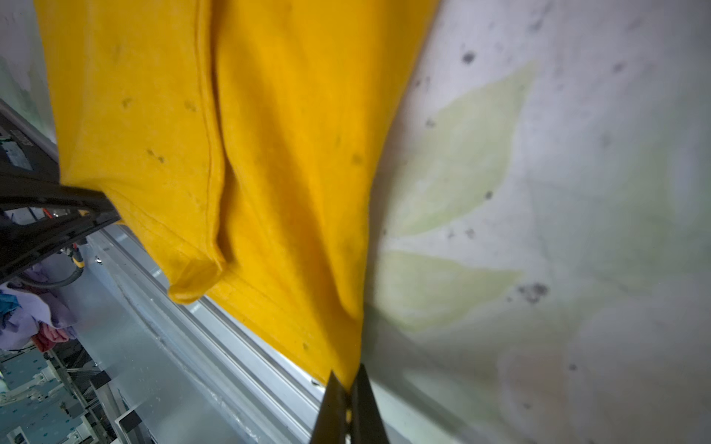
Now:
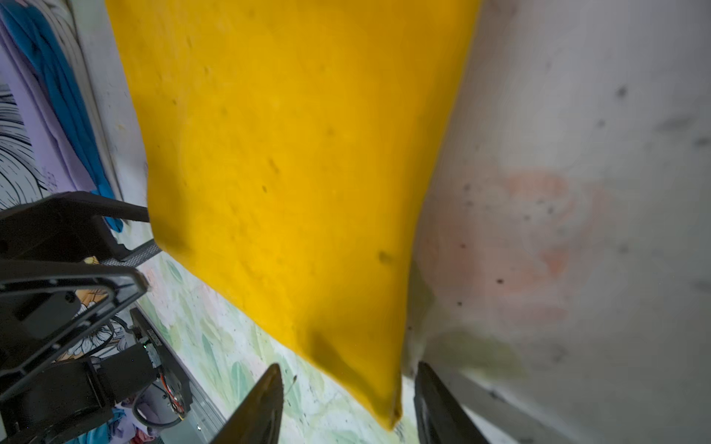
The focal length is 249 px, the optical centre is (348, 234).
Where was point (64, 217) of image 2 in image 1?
out of view
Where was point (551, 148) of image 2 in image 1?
out of view
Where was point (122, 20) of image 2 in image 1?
out of view
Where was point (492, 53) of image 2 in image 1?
out of view
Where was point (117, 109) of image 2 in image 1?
out of view
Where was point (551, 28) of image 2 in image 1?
out of view
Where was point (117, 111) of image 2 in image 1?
out of view
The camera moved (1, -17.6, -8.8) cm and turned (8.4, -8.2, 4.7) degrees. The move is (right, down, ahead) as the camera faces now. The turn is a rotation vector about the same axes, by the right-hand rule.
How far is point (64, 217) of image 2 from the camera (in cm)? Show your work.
In image 1: out of view, so can't triangulate
Depth: about 17.6 cm
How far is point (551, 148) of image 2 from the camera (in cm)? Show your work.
In image 1: out of view, so can't triangulate
Depth: about 5.9 cm
